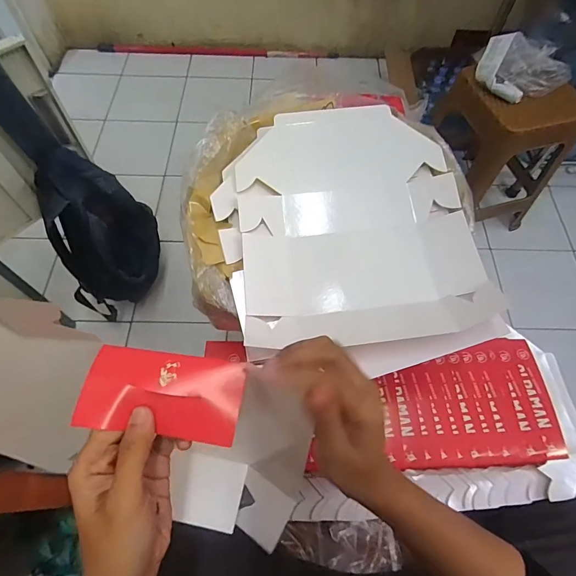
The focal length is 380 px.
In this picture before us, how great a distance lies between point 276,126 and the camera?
0.511 meters

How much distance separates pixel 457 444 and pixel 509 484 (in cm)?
18.0

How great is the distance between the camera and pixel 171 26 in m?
1.666

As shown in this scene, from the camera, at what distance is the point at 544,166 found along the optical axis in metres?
1.185

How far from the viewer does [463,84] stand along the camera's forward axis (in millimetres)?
1023

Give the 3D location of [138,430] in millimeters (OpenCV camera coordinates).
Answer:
(-99, 94, 253)

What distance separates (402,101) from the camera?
0.844 meters

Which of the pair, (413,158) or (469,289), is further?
(413,158)

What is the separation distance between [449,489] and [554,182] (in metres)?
1.437

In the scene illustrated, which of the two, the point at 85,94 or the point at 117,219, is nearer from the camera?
the point at 117,219

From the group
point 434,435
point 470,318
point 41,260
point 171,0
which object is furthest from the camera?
point 171,0

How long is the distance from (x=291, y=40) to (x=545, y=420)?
73.15 inches

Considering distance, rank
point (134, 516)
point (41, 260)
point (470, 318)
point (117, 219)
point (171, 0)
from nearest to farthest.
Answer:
1. point (134, 516)
2. point (470, 318)
3. point (117, 219)
4. point (41, 260)
5. point (171, 0)

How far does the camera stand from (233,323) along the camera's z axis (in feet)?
1.466

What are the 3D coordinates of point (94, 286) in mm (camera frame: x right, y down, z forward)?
(-482, -4, 948)

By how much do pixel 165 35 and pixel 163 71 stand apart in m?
0.215

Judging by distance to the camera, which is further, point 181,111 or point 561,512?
point 181,111

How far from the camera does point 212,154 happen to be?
19.78 inches

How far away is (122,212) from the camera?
2.840 ft

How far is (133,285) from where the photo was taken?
1.031 metres

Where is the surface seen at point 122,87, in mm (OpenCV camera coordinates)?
(-675, -817, 1530)

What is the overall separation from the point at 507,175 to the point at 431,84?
468mm

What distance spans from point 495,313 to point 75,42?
6.384ft
